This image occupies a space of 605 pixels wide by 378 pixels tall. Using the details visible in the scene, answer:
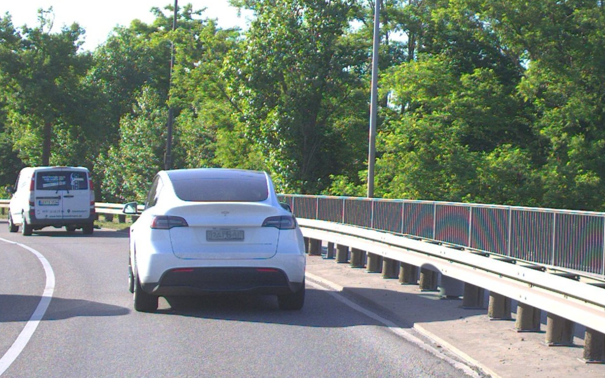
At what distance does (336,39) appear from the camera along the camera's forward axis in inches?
1855

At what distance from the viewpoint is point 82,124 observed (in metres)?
66.6

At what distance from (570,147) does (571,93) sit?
1782 millimetres

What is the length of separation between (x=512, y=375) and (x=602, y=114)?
85.9 feet

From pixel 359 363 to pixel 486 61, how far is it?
31028mm

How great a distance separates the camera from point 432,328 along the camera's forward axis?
1658 centimetres

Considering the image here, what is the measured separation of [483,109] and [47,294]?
19556 mm

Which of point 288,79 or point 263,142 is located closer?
point 288,79

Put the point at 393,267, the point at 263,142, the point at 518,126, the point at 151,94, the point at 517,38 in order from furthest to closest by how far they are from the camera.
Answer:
the point at 151,94
the point at 263,142
the point at 518,126
the point at 517,38
the point at 393,267

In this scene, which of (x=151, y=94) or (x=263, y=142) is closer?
(x=263, y=142)

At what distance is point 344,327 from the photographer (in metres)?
17.6

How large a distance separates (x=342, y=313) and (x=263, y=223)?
59.8 inches

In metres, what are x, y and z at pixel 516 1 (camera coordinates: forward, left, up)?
(39.61, -5.01, 4.36)

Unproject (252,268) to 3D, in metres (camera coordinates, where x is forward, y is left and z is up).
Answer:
(18.04, 0.53, -0.84)

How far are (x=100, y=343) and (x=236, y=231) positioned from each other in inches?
106

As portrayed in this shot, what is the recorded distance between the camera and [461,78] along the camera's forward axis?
4110cm

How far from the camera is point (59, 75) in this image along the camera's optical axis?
6478 centimetres

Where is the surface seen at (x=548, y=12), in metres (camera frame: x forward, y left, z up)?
(39.84, -5.82, 4.14)

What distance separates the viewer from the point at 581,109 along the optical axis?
3899 centimetres

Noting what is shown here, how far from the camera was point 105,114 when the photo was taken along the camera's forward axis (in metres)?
66.1

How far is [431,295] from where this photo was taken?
20.4 meters

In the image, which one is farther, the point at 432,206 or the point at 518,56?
the point at 518,56

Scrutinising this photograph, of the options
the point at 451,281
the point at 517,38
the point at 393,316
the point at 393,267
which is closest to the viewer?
the point at 393,316
